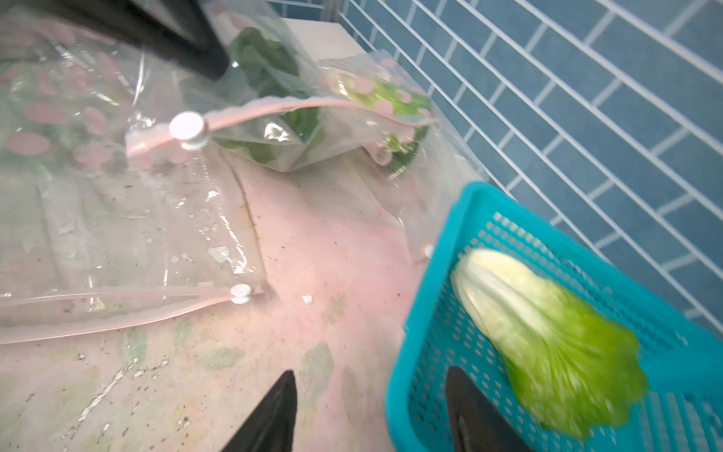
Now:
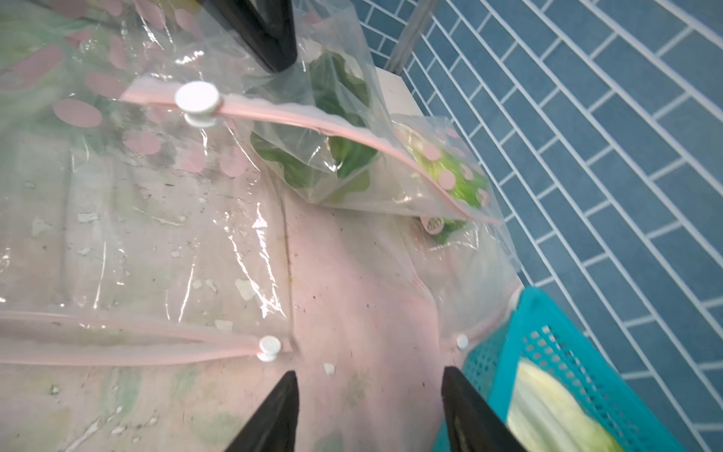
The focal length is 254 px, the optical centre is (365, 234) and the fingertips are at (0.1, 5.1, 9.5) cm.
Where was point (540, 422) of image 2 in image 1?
[495, 292]
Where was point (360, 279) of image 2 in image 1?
[324, 223]
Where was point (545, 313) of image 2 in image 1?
[491, 201]
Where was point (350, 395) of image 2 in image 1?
[330, 315]
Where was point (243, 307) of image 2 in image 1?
[219, 268]
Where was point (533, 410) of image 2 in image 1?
[488, 284]
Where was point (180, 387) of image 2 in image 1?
[180, 336]
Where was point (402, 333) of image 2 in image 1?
[373, 258]
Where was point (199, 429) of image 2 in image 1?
[203, 362]
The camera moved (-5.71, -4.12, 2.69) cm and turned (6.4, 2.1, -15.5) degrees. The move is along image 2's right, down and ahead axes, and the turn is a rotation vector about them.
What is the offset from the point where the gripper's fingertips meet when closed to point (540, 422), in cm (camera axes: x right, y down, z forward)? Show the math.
Match in image 1: (495, 292)
Lens distortion: small
With the camera's turn undone = (495, 292) rotated by (-6.4, -2.1, 15.5) degrees = (464, 354)
Shift in x = 464 − 540 = -76 px
Pixels from centre = 464 − 365 = 99 px
Depth = (focal length × move right − pixels from centre × move ahead) ÷ shift = (254 × (-5.71) − 99 × 2.69) ÷ (-76) = (-1450.34 − 266.31) ÷ (-76) = -1716.65 ÷ (-76) = 22.6 cm
Right of the camera ≈ 15.6 cm
Down from the camera ≈ 15.7 cm
From the fingertips = (right, down, depth) − fingertips = (15.6, 15.7, 22.6) − (0.1, 5.1, 9.5) = (15.5, 10.6, 13.1) cm
Between the fingers? no
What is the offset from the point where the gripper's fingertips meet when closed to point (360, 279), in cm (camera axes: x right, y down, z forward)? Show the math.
Match in image 1: (324, 223)
Lens distortion: small
With the camera's turn undone = (324, 223) rotated by (-6.4, -2.1, 15.5) degrees = (315, 239)
Shift in x = 315 − 360 = -45 px
Pixels from centre = 315 − 365 = -50 px
Depth = (focal length × move right − pixels from centre × move ahead) ÷ shift = (254 × (-5.71) − (-50) × 2.69) ÷ (-45) = (-1450.34 − (-134.5)) ÷ (-45) = -1315.84 ÷ (-45) = 29.2 cm
Right of the camera ≈ -0.6 cm
Down from the camera ≈ 4.8 cm
From the fingertips = (right, down, depth) − fingertips = (-0.6, 4.8, 29.2) − (0.1, 5.1, 9.5) = (-0.7, -0.3, 19.7) cm
Between the fingers? no
